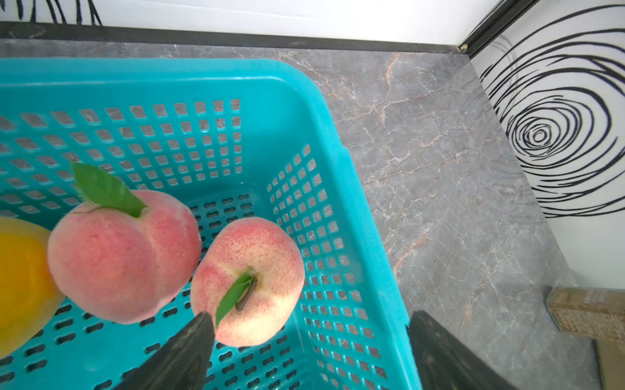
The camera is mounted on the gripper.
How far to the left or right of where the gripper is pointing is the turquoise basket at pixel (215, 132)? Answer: 6.6 cm left
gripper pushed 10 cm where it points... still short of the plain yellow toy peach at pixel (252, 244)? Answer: no
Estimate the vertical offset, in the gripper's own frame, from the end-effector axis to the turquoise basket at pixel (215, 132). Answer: 5.7 cm up
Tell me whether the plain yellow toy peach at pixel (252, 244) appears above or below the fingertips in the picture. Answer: above
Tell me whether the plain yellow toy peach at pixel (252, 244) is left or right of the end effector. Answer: left
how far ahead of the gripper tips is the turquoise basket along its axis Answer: ~9.4 cm
